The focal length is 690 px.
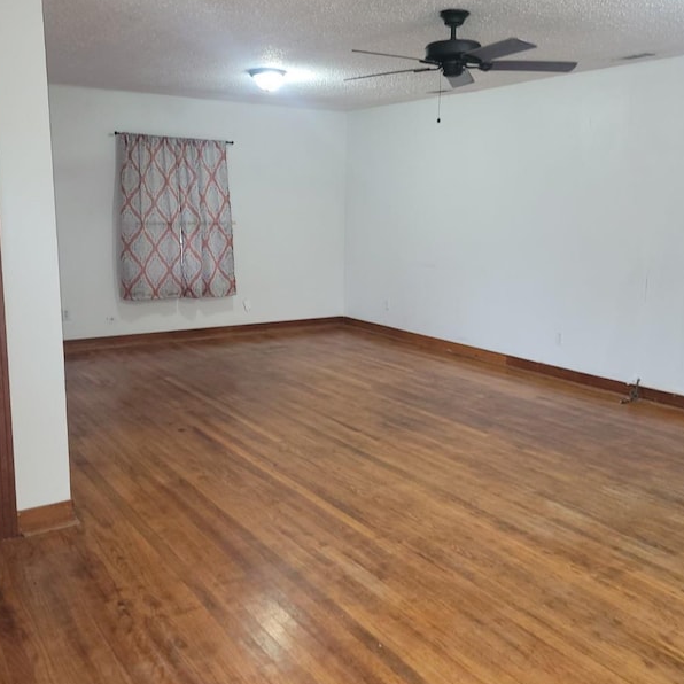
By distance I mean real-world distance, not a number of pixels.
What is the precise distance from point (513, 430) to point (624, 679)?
8.16ft

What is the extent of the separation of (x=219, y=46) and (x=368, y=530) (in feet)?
11.1

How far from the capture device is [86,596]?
2546mm

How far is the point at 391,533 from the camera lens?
3.09m

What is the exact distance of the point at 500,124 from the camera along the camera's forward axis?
247 inches

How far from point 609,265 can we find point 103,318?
475 centimetres

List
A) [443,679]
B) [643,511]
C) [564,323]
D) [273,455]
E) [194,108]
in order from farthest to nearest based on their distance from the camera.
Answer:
[194,108], [564,323], [273,455], [643,511], [443,679]

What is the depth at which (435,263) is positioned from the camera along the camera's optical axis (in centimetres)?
713

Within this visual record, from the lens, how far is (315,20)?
13.1 feet

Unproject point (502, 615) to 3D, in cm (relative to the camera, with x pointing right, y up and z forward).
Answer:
(57, -97, 247)

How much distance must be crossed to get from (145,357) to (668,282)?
4.53 metres

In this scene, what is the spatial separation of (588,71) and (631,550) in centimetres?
399

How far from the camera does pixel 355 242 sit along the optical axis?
27.1 feet

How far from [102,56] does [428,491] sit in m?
3.94

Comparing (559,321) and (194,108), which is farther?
(194,108)

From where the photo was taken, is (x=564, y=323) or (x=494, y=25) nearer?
(x=494, y=25)

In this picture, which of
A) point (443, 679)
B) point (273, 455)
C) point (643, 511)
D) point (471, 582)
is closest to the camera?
point (443, 679)

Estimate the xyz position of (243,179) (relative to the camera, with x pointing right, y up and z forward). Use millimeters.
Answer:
(-1074, 1776, 7581)

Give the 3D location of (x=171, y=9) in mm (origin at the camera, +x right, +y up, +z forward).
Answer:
(-938, 1828, 3811)

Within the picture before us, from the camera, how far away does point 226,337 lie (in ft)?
24.8

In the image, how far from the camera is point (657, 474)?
12.6 ft

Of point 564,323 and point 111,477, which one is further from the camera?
point 564,323

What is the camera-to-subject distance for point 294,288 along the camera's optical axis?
8128mm
